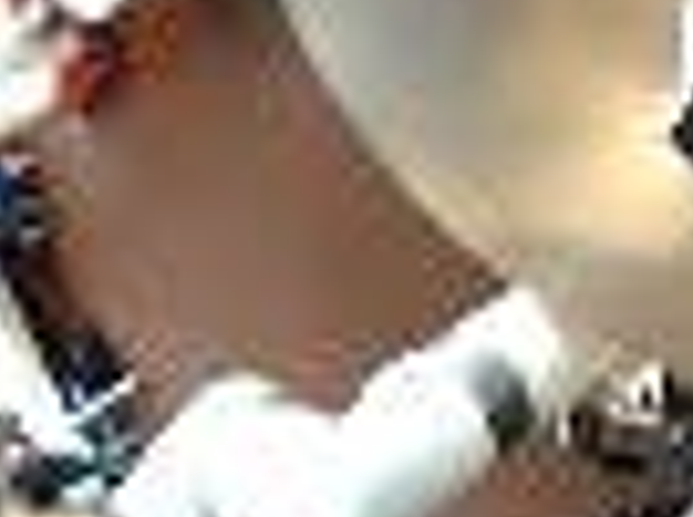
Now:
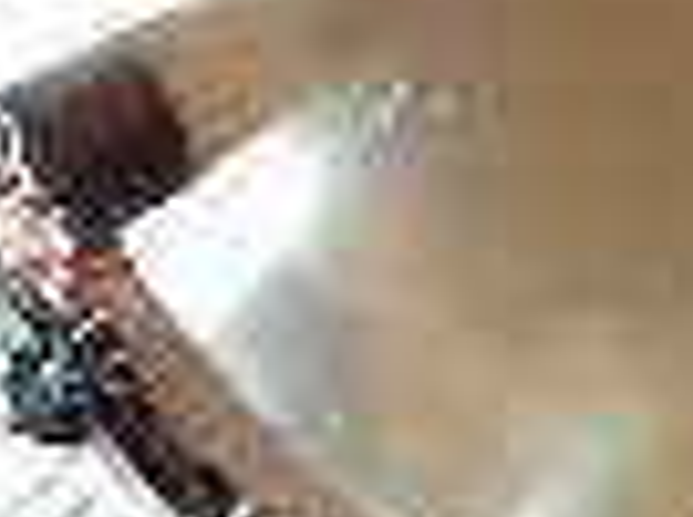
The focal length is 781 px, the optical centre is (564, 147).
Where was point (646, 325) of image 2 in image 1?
out of view
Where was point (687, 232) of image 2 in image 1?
out of view
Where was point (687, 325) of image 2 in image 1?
out of view
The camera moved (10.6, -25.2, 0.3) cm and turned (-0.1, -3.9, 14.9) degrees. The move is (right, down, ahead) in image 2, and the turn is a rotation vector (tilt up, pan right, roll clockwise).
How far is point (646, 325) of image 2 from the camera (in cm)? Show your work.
Match in image 1: out of view, so can't triangulate
Depth by eye ~ 28.9 cm
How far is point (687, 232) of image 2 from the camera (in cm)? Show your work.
Match in image 1: out of view, so can't triangulate
Depth by eye ~ 25.5 cm
